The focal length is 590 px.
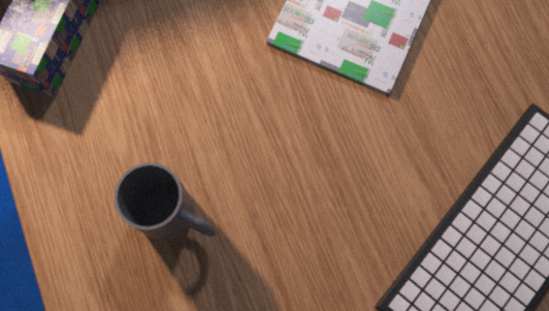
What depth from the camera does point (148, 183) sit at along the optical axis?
64.6 cm

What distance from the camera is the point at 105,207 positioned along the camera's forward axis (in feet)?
2.20

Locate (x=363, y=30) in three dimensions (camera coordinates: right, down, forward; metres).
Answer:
(0.108, -0.151, 0.715)

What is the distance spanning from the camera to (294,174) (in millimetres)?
682

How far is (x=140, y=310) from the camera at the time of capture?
0.64m

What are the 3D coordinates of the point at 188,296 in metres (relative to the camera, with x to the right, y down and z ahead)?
(-0.094, 0.153, 0.647)

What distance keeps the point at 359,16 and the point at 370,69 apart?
71 mm

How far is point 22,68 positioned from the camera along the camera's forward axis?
0.64 m

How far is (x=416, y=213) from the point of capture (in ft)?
2.20

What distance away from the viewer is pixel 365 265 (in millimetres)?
657

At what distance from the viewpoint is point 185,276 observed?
65.2 centimetres

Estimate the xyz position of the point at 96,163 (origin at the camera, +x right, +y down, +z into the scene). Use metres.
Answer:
(-0.206, 0.010, 0.683)

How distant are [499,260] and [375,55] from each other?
27.1 cm

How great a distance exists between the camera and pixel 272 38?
2.334 ft
